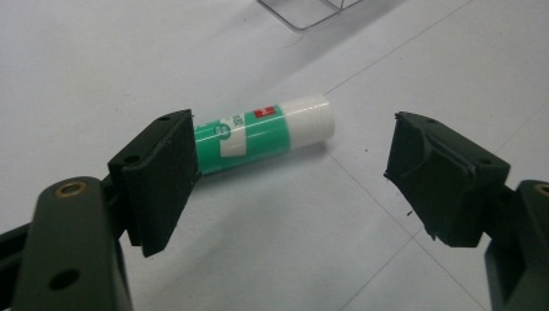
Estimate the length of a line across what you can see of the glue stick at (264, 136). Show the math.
Real size ≈ 2.5 cm
Edges: (257, 108), (270, 156)
Apparent size = √((270 - 257)² + (156 - 108)²) = 50 px
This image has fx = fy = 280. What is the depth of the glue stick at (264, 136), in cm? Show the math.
Depth = focal length × real size / apparent size = 280 × 2.5 / 50 = 14.0 cm
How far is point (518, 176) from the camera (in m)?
0.153
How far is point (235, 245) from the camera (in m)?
0.131
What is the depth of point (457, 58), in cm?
20.0
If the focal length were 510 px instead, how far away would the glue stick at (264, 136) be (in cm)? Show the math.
Depth = focal length × real size / apparent size = 510 × 2.5 / 50 = 25.5 cm
